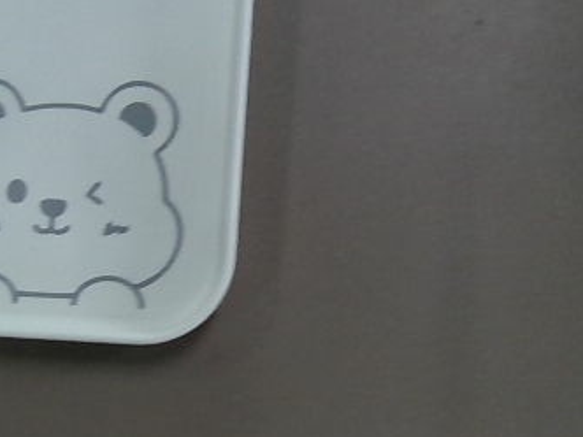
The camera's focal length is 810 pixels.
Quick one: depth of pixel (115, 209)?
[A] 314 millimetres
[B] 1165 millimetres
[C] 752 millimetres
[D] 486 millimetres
[A]
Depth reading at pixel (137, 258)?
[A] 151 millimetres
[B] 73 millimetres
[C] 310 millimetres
[C]
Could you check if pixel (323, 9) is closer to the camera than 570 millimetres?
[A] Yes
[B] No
[A]
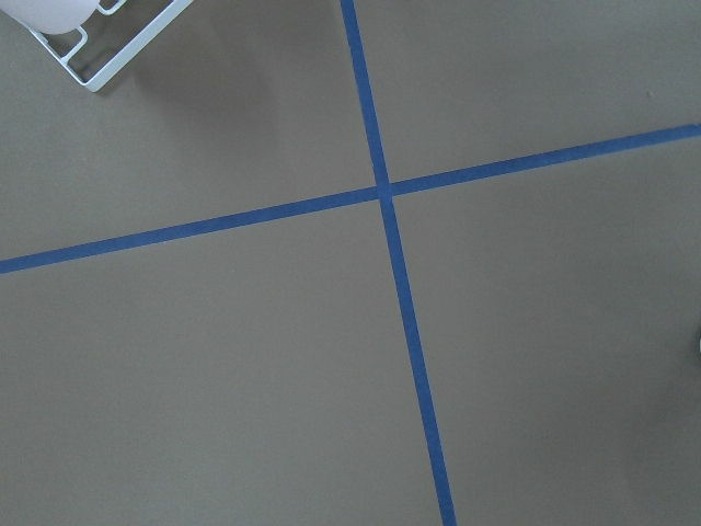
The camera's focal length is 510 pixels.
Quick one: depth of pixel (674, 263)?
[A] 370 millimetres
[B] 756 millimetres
[A]
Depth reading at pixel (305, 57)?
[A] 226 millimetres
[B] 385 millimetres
[B]
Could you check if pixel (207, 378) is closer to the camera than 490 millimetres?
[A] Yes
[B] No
[A]
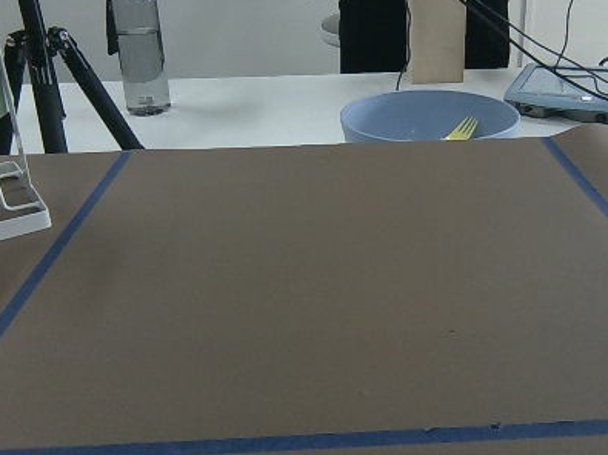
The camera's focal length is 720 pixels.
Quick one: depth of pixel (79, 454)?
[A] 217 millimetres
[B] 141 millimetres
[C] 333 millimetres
[C]
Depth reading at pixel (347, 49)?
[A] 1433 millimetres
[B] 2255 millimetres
[A]
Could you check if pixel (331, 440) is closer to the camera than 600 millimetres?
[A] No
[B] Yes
[B]
